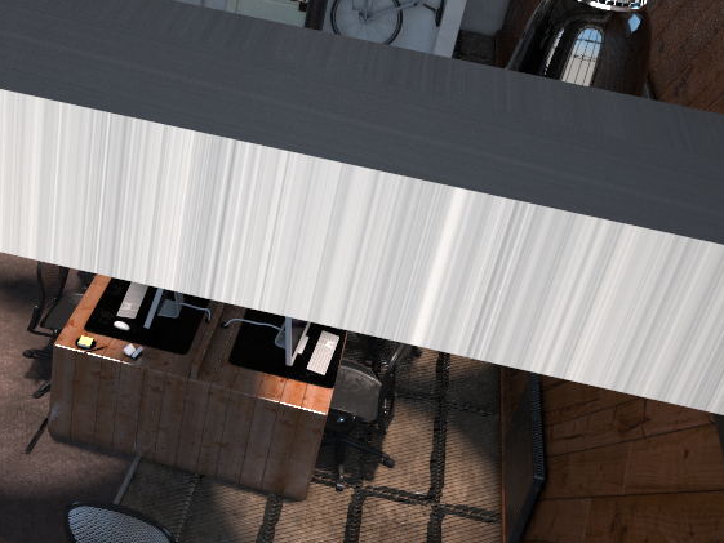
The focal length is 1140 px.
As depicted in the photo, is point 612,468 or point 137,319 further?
point 137,319

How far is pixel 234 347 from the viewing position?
286 inches

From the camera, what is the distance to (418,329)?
1.23 feet

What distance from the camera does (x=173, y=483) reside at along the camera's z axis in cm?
721

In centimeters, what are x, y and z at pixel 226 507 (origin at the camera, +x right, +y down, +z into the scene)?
(-85, 148, 712)

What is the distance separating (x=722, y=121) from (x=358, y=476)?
7335mm

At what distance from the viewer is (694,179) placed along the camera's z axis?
1.26ft

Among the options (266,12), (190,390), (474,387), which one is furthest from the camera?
(266,12)

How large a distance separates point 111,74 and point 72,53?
2 centimetres

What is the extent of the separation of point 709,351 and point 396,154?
0.12 m

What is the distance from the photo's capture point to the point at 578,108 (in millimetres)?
415

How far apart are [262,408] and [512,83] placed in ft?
21.8

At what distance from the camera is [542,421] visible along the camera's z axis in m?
7.30

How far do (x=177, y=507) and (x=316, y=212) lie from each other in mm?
6939

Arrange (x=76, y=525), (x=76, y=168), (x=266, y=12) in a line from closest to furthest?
(x=76, y=168), (x=76, y=525), (x=266, y=12)

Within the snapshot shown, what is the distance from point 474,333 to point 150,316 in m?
6.83

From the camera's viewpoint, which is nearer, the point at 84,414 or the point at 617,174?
the point at 617,174

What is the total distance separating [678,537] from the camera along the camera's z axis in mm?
4493

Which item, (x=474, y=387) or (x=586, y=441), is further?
(x=474, y=387)

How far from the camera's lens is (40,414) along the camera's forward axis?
293 inches

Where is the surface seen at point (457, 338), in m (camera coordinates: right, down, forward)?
(0.03, 0.02, 0.38)

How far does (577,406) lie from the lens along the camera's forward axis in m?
6.50

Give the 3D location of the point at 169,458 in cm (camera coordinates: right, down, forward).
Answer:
(-124, 121, 729)
